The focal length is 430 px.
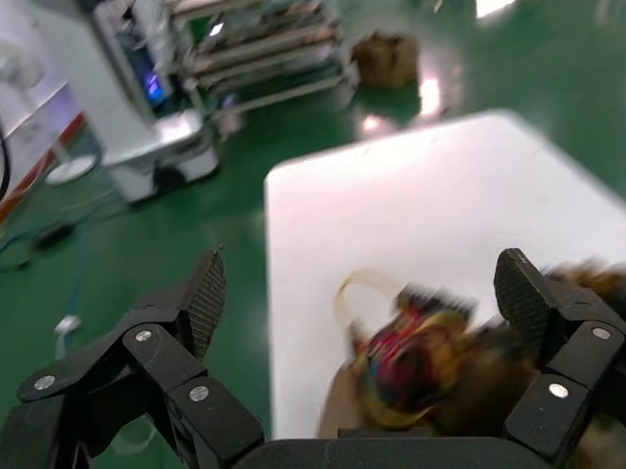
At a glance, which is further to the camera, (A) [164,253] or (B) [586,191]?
(A) [164,253]

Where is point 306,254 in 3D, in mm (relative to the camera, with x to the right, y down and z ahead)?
(-10, 34, 736)

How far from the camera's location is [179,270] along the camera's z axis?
1.758 metres

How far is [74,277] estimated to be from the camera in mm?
1896

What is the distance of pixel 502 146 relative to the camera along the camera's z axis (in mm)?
849

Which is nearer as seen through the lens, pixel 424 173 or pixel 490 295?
pixel 490 295

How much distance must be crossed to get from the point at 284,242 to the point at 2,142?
2763 millimetres

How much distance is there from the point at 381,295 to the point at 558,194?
1.180 feet

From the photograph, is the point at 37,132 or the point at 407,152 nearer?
the point at 407,152

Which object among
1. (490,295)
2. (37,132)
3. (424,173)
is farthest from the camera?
(37,132)

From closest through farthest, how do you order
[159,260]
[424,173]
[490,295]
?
[490,295], [424,173], [159,260]

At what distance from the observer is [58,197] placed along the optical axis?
2.515m

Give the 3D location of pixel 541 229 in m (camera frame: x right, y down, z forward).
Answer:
(0.362, -0.009, 0.658)

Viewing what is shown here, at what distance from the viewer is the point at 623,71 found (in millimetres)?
2125

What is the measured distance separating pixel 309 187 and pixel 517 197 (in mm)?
399

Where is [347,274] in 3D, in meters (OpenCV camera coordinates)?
(0.056, 0.063, 0.681)

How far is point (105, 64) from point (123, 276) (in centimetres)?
91.1

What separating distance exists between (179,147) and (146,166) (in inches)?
7.71

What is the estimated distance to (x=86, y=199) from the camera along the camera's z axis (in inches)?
94.98

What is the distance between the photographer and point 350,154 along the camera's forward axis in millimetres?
951

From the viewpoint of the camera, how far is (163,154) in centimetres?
217.4

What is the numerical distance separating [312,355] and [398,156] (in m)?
0.492

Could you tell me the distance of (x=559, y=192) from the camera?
0.709m
